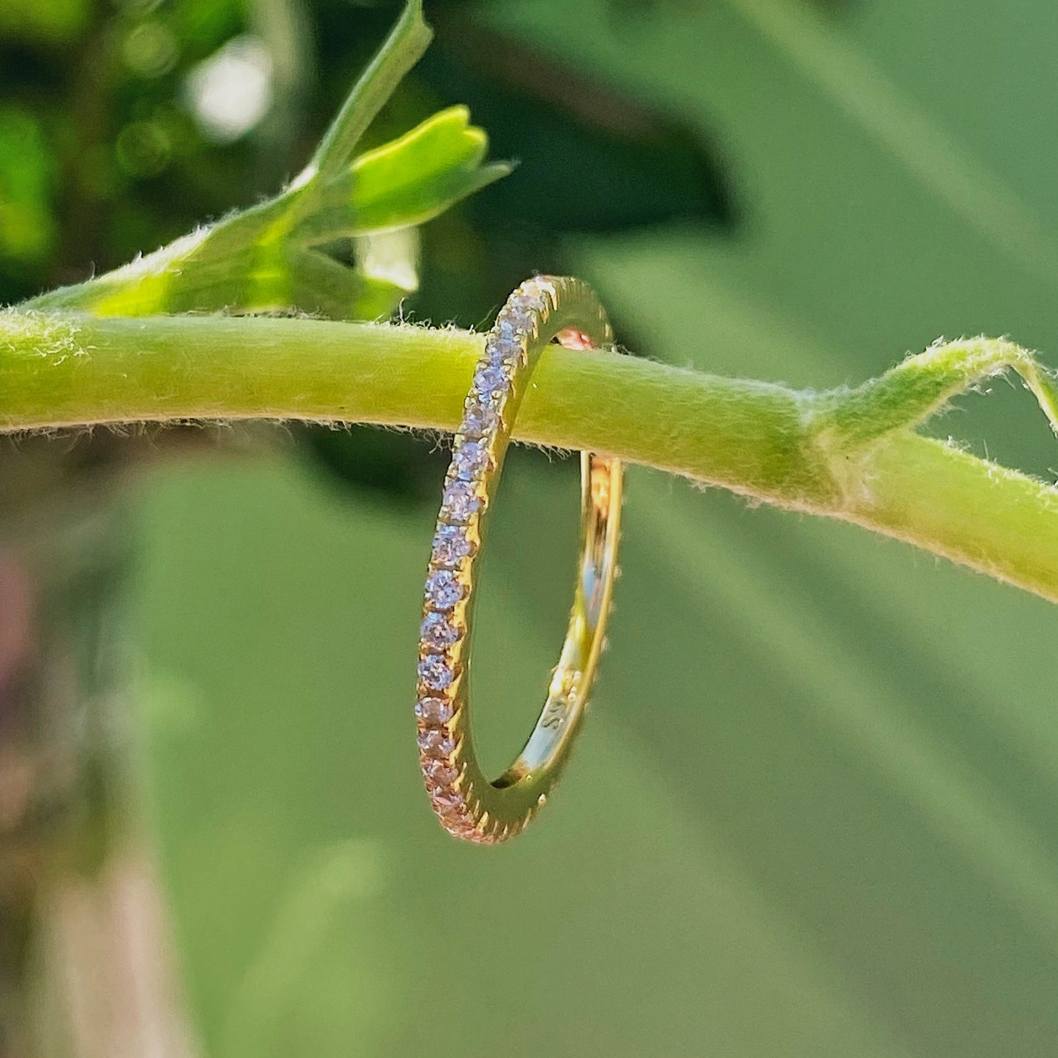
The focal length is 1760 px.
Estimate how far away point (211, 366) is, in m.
0.059
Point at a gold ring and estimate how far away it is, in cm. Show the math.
Position in the image: (457, 567)
Edges: (478, 842), (542, 275)
Size in the image = √((542 − 478)² + (842 − 275)²) = 571 px
True size ≈ 1.9 cm
Depth = focal length × true size ÷ size in the image = 1760 × 1.9 ÷ 571 = 5.9 cm
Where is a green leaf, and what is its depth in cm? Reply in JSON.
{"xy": [408, 180], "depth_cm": 6.8}
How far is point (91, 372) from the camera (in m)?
0.059
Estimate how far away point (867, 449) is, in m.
0.059
